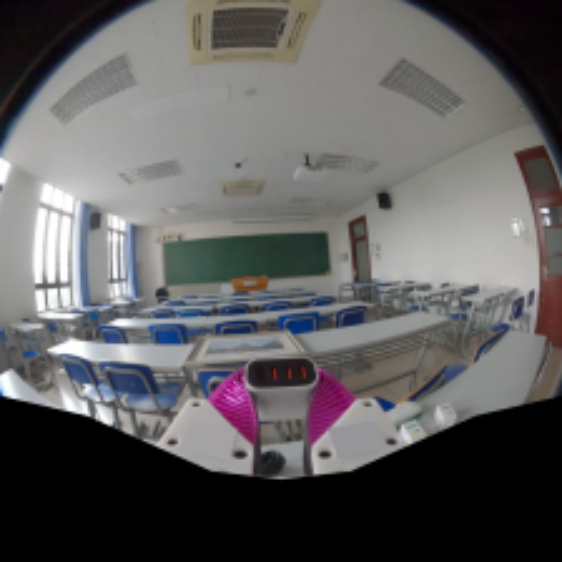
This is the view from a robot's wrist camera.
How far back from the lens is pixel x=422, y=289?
about 359.0 centimeters
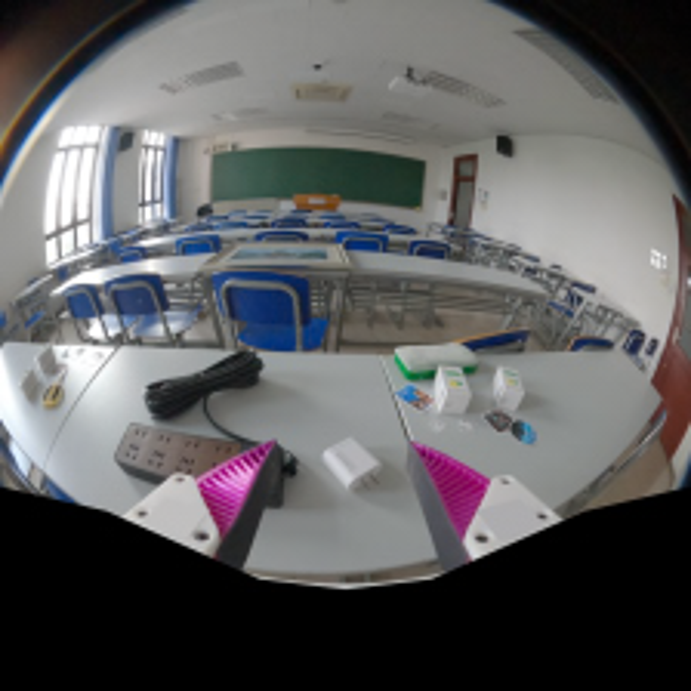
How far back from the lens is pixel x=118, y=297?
about 88.9 centimeters
